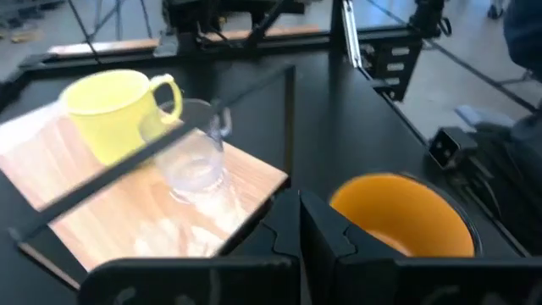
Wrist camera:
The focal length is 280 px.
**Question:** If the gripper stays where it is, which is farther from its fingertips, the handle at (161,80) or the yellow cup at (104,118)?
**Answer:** handle

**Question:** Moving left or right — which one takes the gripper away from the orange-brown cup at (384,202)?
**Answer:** left

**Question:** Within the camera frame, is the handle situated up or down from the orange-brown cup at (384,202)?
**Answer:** up

